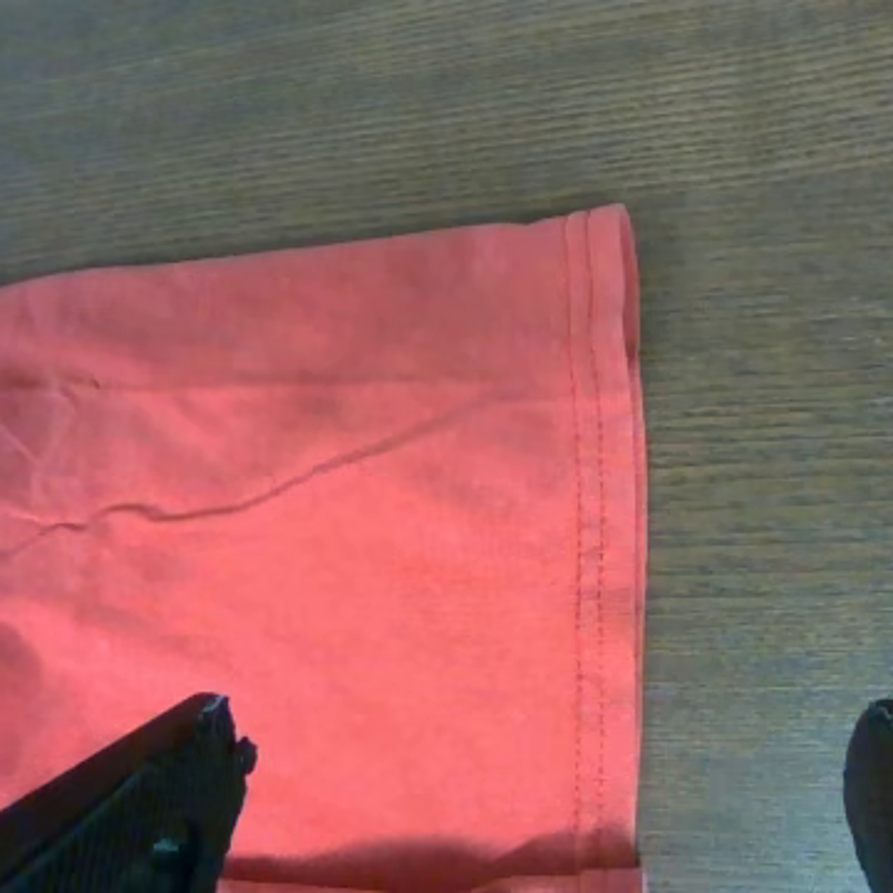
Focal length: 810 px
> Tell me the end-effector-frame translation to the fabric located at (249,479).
left by 81 millimetres, down by 29 millimetres, forward by 123 millimetres
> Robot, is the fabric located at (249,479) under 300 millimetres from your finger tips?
yes
